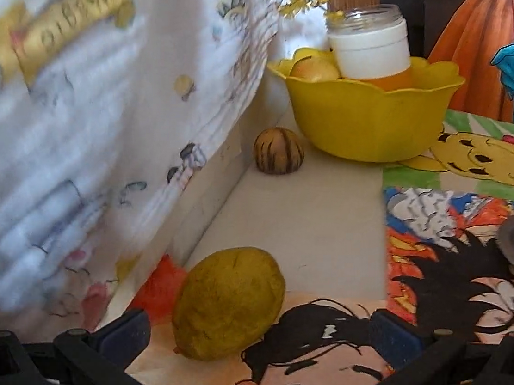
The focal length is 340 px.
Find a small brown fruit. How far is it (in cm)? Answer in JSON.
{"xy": [278, 150], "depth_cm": 33.1}
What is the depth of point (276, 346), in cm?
19.3
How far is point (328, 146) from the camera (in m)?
0.34
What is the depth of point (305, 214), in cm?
29.4
